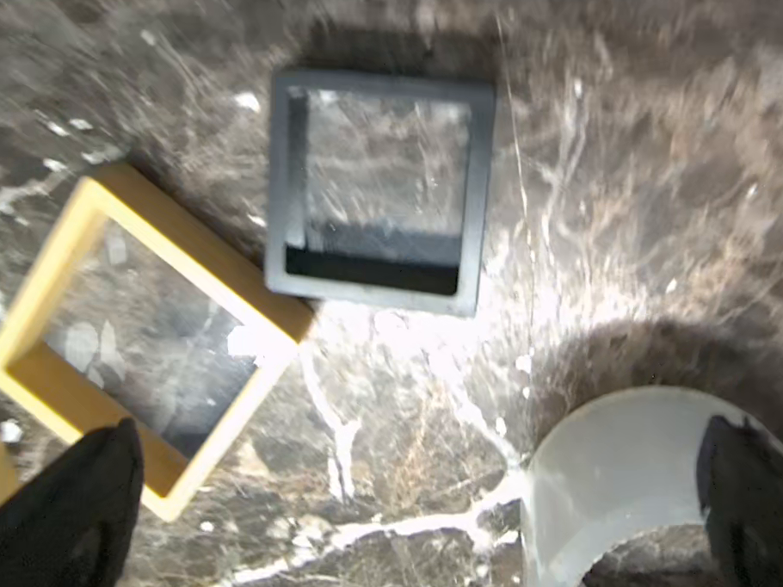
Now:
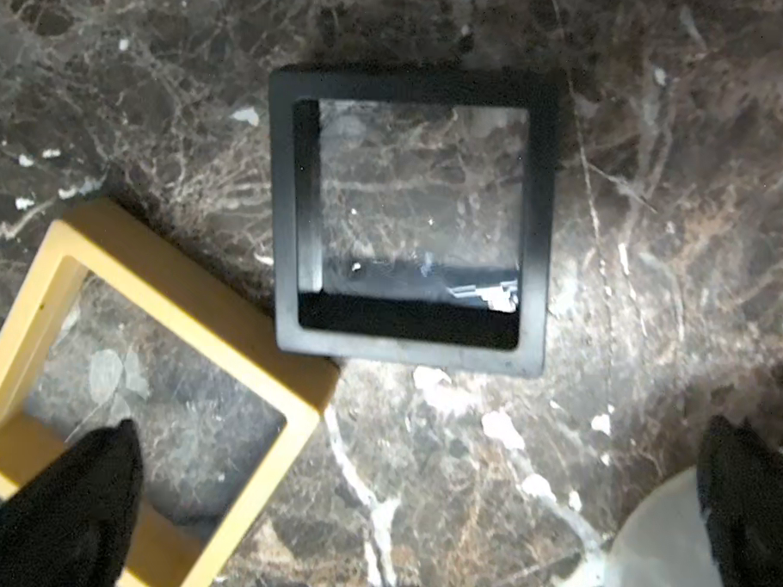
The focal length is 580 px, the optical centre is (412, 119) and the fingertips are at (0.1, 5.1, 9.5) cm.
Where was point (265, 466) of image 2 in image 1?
[248, 389]
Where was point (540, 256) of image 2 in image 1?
[478, 224]
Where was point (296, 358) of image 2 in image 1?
[280, 299]
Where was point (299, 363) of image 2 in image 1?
[282, 304]
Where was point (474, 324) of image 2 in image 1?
[425, 275]
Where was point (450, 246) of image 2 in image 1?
[408, 214]
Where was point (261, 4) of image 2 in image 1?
[264, 12]
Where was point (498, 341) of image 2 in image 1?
[443, 289]
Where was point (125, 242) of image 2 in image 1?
[141, 200]
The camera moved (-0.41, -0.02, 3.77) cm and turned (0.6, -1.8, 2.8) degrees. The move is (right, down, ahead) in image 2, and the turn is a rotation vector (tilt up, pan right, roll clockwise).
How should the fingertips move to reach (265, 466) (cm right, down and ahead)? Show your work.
Same point in image 1: (248, 389)
Lens distortion: small
Corrected for the turn = (248, 389) rotated by (-0.6, 1.8, -2.8) degrees = (280, 401)
Parallax in y = 401 - 466 = -65 px
Pixels from centre = 401 - 119 = 282 px
Depth = (focal length * move down - pixels from centre * move ahead) / parallax = (580 * (-0.02) - 282 * 3.77) / (-65) = (-11.6 - 1063.14) / (-65) = -1074.74 / (-65) = 16.5 cm
Right of the camera: about -4.2 cm
Down from the camera: about 9.2 cm
Offset = (right, down, depth) - fingertips = (-4.2, 9.2, 16.5) - (0.1, 5.1, 9.5) = (-4.3, 4.1, 7.0) cm
Between the fingers? no
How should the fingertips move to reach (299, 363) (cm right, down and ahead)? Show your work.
Same point in image 1: (282, 304)
Lens distortion: small
Corrected for the turn = (282, 304) rotated by (-0.6, 1.8, -2.8) degrees = (310, 315)
Parallax in y = 315 - 363 = -48 px
Pixels from centre = 315 - 119 = 196 px
Depth = (focal length * move down - pixels from centre * move ahead) / parallax = (580 * (-0.02) - 196 * 3.77) / (-48) = (-11.6 - 738.92) / (-48) = -750.52 / (-48) = 15.6 cm
Right of the camera: about -3.0 cm
Down from the camera: about 6.1 cm
Offset = (right, down, depth) - fingertips = (-3.0, 6.1, 15.6) - (0.1, 5.1, 9.5) = (-3.1, 1.0, 6.1) cm
Between the fingers? no
